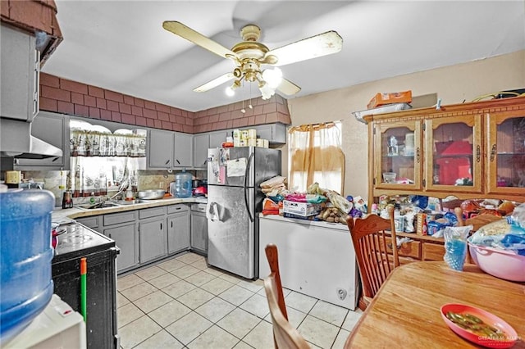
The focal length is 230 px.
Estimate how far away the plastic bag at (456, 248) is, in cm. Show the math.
Endpoints: (463, 226), (454, 270)
True size ~ 26.4 cm
Apparent size = sqrt((463 - 454)**2 + (270 - 226)**2) = 45 px
Depth = focal length * true size / apparent size = 230 * 26.4 / 45 = 134.9 cm
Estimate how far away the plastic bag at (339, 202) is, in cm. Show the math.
Endpoints: (325, 191), (351, 210)
True size ~ 35.9 cm
Apparent size = sqrt((351 - 325)**2 + (210 - 191)**2) = 32 px
Depth = focal length * true size / apparent size = 230 * 35.9 / 32 = 258.0 cm
